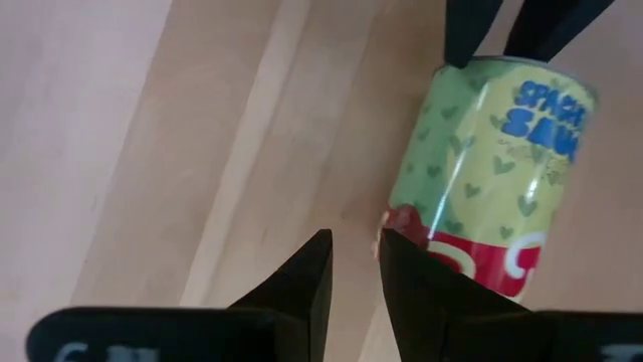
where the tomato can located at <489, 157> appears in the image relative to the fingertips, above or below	above
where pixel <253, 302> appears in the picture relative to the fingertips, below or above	below
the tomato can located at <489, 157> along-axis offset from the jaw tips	0.012 m
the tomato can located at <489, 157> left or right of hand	right
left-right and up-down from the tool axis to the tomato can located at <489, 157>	0.047 m to the right, 0.026 m up
